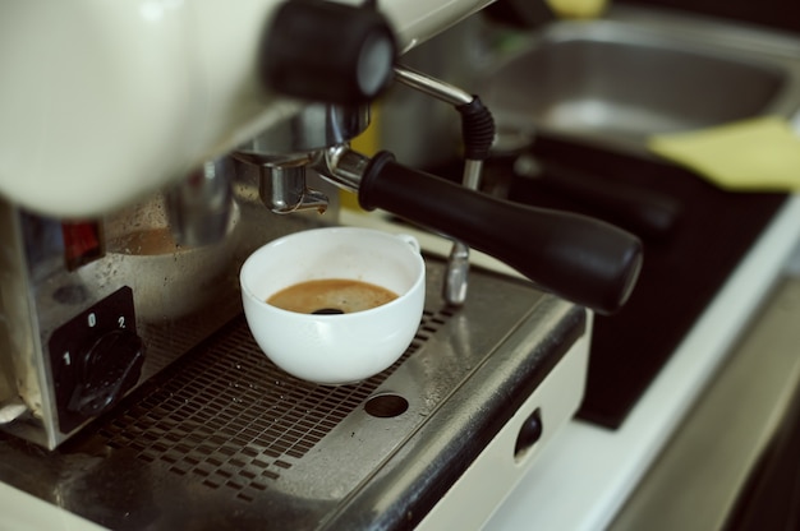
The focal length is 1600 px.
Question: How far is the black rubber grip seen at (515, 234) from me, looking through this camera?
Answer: Around 65.0 centimeters

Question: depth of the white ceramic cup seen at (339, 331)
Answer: Around 70.4 centimeters

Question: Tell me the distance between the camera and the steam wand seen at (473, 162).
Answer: Around 76.7 centimeters

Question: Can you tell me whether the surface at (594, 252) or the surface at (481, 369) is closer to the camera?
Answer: The surface at (594, 252)

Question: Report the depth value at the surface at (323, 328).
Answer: Around 70.3 centimeters

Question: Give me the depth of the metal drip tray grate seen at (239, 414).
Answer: Around 72.7 centimeters

